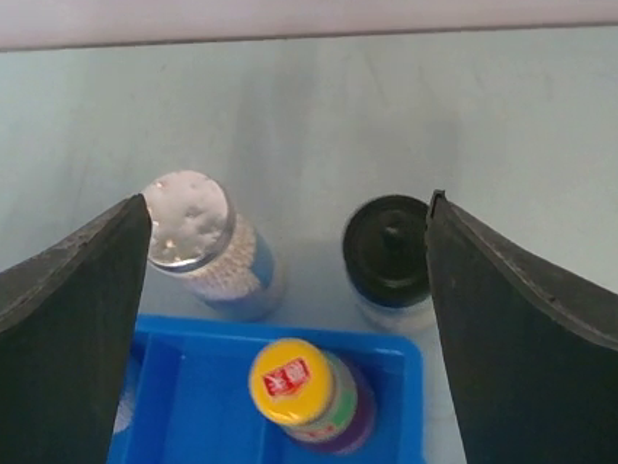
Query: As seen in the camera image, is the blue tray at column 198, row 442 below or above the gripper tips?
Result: Below.
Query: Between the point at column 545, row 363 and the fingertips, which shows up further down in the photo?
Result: The point at column 545, row 363.
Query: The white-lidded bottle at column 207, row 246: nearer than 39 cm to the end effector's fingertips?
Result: Yes.
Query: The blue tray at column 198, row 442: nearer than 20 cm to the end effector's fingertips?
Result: No.
